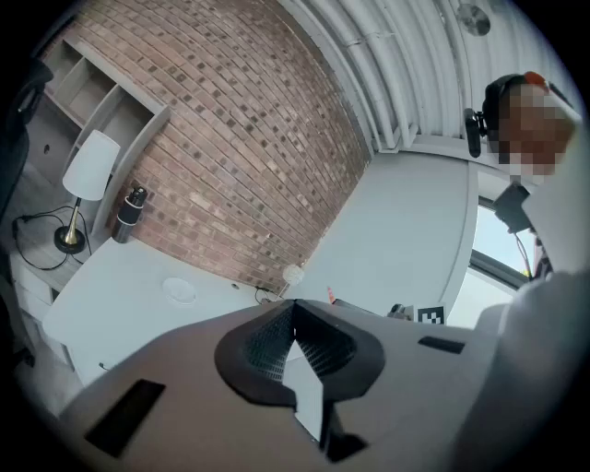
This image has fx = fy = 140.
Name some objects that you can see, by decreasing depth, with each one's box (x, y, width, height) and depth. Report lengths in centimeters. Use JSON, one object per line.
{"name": "white ball", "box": [283, 265, 21, 21], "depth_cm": 78.8}
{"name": "white round plate", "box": [162, 277, 34, 28], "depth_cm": 45.9}

